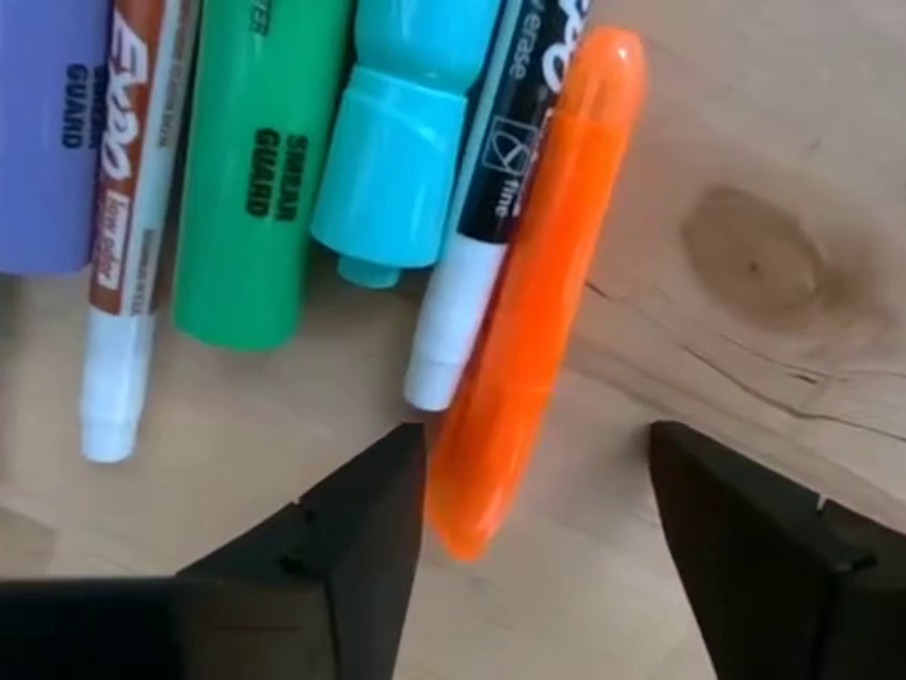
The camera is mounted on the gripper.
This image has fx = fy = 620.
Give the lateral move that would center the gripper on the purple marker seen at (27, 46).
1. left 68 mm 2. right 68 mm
1
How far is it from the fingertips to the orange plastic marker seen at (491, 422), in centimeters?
1.5 cm
